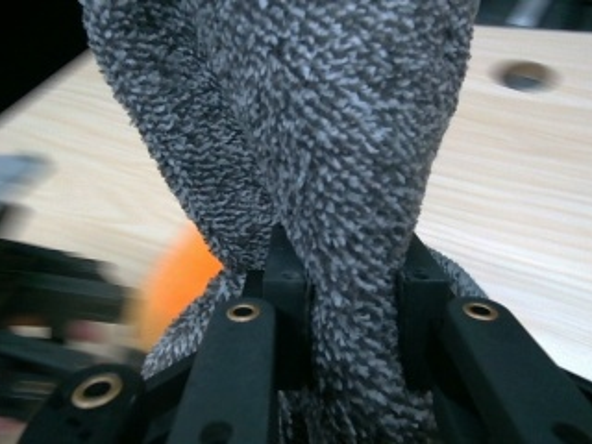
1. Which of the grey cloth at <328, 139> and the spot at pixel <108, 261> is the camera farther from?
the spot at pixel <108, 261>
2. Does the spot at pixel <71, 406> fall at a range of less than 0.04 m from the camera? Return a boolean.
false
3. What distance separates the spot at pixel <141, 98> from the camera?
0.093 m
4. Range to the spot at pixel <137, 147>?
0.411 m
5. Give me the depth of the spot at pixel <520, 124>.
0.333 m
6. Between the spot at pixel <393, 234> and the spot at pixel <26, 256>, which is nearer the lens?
the spot at pixel <393, 234>
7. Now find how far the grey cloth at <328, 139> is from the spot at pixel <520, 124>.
0.327 m
